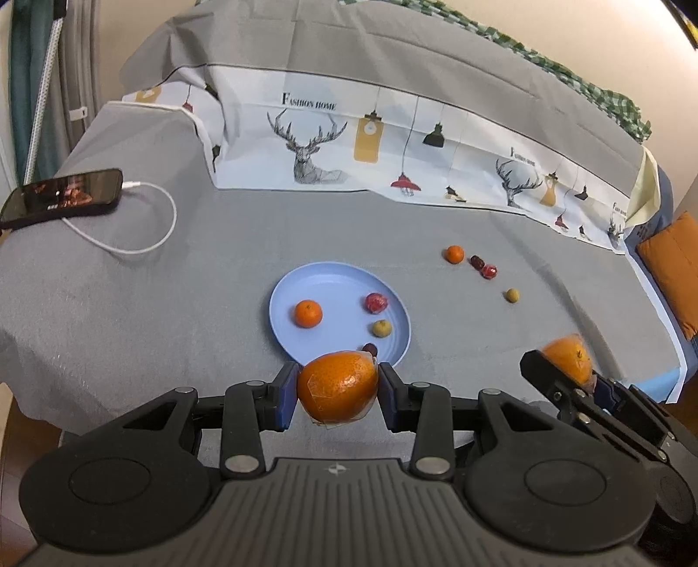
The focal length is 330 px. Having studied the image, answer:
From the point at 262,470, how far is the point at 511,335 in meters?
0.563

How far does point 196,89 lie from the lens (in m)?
0.531

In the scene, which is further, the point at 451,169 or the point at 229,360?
the point at 451,169

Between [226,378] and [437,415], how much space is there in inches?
12.79

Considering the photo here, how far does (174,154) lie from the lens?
0.411m

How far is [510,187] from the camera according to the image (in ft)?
2.714

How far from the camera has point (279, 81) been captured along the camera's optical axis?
0.598 metres

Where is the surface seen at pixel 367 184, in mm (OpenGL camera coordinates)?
(62, 240, -709)

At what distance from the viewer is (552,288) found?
63.6 centimetres

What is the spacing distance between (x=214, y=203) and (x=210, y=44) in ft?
1.214

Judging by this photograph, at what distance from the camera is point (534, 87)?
64.2 centimetres

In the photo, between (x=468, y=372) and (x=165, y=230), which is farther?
(x=468, y=372)

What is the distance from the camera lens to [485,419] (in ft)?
0.260

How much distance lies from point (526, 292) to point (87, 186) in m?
0.766

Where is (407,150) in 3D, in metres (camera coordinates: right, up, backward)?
(0.169, 0.346, -0.742)

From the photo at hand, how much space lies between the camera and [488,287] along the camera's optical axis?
0.590 m

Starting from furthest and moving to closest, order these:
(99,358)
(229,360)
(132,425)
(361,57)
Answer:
1. (361,57)
2. (229,360)
3. (99,358)
4. (132,425)
